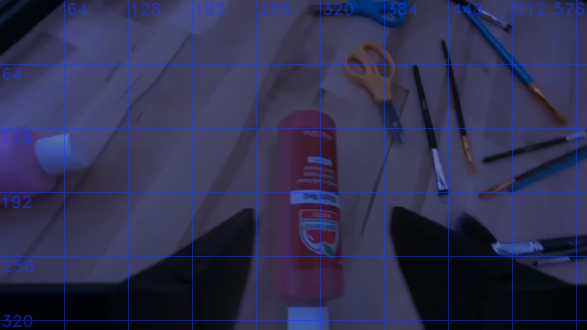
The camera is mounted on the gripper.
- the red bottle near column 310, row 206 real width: 45 mm
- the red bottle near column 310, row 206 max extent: 138 mm
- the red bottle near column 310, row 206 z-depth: 201 mm
